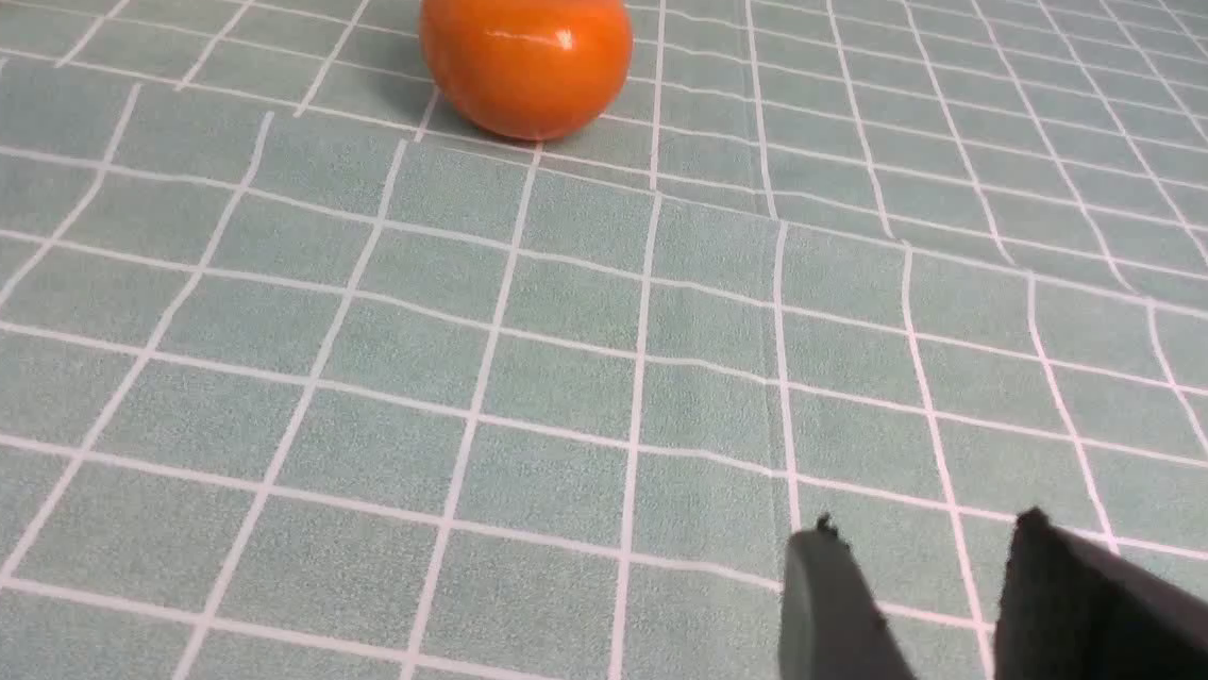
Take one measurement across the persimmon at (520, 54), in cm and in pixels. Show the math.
True span ≈ 8.0 cm
Edges: (423, 54), (632, 54)
Apparent span = 632 - 423 = 209 px
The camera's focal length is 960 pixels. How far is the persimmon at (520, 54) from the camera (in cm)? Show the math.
Distance from the camera = focal length · true span / apparent span = 960 · 8.0 / 209 = 36.7 cm
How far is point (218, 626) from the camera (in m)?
0.222
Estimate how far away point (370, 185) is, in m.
0.342
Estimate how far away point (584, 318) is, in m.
0.320
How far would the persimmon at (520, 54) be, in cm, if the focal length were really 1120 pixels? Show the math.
Distance from the camera = focal length · true span / apparent span = 1120 · 8.0 / 209 = 42.9 cm
